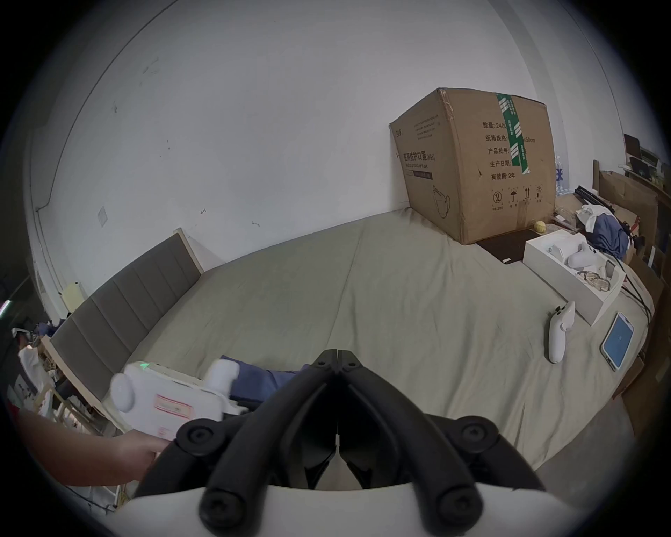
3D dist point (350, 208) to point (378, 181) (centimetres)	22.4
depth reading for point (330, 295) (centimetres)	53.9
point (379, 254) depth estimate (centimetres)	67.0
